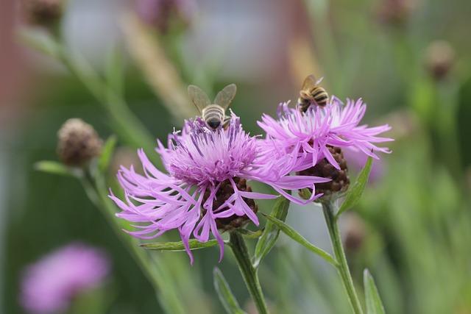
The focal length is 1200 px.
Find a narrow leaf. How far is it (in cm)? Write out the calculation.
Pixel: (179, 245)
Edge pixels: (140, 245), (217, 243)
Size in the image = √((217 − 140)² + (245 − 243)²) = 77 px
Actual size ≈ 1.7 cm
Depth = focal length × actual size / size in the image = 1200 × 1.7 / 77 = 26.5 cm
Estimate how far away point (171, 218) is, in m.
0.27
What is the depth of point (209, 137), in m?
0.28
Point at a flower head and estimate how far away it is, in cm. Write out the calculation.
Pixel: (203, 183)
Edge pixels: (118, 205), (327, 180)
Size in the image = √((327 − 118)² + (205 − 180)²) = 210 px
Actual size ≈ 4.8 cm
Depth = focal length × actual size / size in the image = 1200 × 4.8 / 210 = 27.4 cm
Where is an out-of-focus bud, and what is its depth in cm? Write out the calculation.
Pixel: (78, 143)
Edge pixels: (73, 118), (82, 165)
Size in the image = √((82 − 73)² + (165 − 118)²) = 48 px
Actual size ≈ 1.5 cm
Depth = focal length × actual size / size in the image = 1200 × 1.5 / 48 = 37.5 cm
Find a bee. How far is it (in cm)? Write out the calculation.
Pixel: (214, 107)
Edge pixels: (188, 95), (225, 109)
Size in the image = √((225 − 188)² + (109 − 95)²) = 40 px
Actual size ≈ 1.0 cm
Depth = focal length × actual size / size in the image = 1200 × 1.0 / 40 = 30.0 cm
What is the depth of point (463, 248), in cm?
43.0
